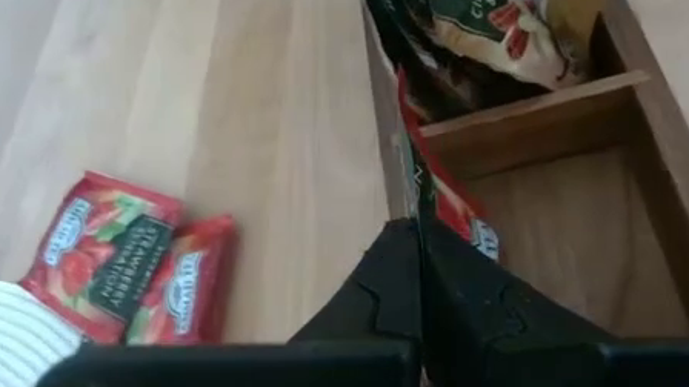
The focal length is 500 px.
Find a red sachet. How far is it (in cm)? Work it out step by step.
Pixel: (106, 240)
Endpoints: (66, 319), (135, 187)
Span in pixels = √((135 − 66)² + (319 − 187)²) = 149 px
Physical span ≈ 6.3 cm
Distance from the camera = focal length × physical span ÷ span in pixels = 500 × 6.3 ÷ 149 = 21.1 cm
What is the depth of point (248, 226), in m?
0.211
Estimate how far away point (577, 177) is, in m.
0.171
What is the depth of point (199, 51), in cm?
27.1
